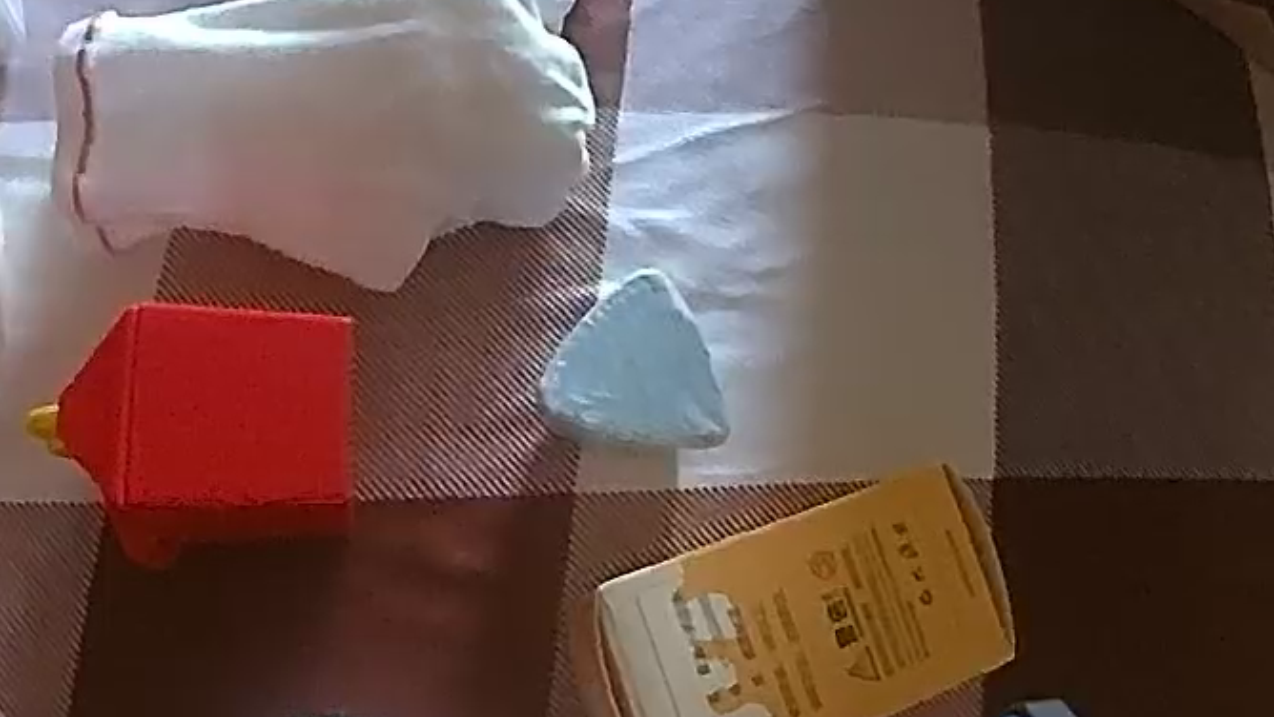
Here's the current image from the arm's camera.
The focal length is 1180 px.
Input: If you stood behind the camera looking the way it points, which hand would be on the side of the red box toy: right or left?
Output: left
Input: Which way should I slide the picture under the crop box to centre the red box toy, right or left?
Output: right
